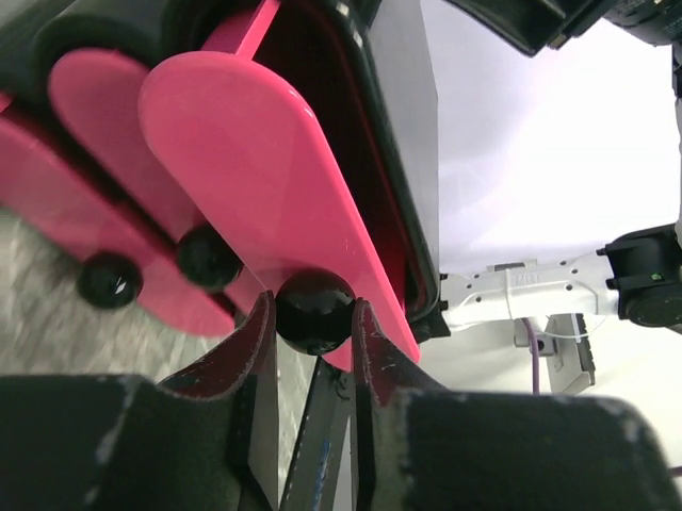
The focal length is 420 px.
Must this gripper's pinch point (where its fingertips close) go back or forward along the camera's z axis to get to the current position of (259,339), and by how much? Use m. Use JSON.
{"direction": "back", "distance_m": 0.048}

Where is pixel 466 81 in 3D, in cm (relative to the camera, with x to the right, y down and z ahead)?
(19.2, -26.9, 63.0)

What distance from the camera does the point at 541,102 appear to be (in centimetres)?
63.3

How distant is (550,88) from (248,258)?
25.11 inches

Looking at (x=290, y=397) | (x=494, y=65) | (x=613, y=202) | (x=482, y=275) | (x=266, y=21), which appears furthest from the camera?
(x=613, y=202)

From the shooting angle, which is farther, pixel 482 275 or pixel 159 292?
pixel 482 275

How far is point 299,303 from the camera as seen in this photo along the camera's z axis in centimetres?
14.0

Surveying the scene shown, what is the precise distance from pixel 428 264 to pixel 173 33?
0.460 ft

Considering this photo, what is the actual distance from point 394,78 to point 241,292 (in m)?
0.134

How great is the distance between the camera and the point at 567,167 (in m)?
0.702

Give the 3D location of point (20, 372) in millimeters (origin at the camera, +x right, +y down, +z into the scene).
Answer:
(-151, 54, 195)

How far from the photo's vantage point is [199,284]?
0.177 meters

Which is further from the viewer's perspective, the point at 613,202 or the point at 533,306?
the point at 613,202

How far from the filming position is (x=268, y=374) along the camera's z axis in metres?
0.100

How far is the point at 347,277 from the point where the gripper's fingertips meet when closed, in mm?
14

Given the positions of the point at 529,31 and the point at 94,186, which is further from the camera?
the point at 529,31

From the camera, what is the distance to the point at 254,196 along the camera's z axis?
0.122m

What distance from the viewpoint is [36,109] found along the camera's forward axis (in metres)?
0.155

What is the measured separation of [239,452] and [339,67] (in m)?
0.108

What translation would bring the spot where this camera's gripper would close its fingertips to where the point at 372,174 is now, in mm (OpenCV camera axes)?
(18, -50, 9)

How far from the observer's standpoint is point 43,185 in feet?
0.569

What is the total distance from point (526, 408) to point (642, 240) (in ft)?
1.728

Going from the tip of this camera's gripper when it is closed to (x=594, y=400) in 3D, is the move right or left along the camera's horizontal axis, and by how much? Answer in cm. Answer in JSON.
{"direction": "right", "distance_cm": 2.6}

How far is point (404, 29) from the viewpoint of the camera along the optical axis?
0.658ft

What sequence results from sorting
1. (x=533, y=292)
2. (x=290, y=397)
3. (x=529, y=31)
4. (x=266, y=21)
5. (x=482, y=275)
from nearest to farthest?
(x=266, y=21) < (x=529, y=31) < (x=290, y=397) < (x=533, y=292) < (x=482, y=275)

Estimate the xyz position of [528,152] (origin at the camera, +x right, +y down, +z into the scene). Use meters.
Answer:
(0.316, -0.177, 0.695)

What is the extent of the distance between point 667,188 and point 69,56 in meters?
0.857
